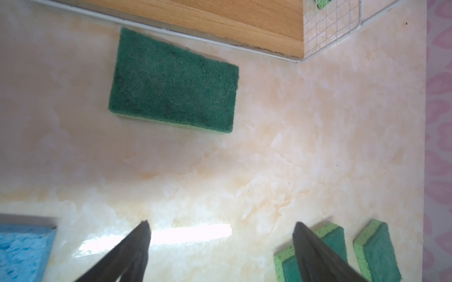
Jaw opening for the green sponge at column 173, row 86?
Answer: ~6.8 cm.
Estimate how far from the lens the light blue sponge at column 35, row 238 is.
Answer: ~11.9 cm.
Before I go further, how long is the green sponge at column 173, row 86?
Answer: ~11.1 cm.
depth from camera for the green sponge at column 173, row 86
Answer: ~14.8 cm.
